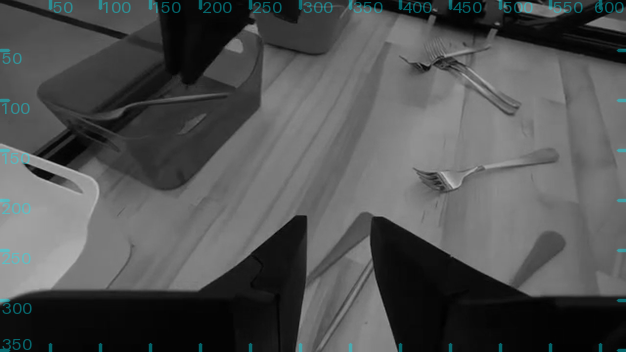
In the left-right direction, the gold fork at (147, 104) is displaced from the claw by 18.9 centimeters left.
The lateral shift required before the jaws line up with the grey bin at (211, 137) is 12.0 centimeters left.
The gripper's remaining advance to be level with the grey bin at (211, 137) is 23.2 centimeters.
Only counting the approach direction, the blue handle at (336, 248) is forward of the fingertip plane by 15.4 centimeters.
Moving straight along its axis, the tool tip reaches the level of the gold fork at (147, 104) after 24.3 centimeters.
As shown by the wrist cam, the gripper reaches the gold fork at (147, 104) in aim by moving up.
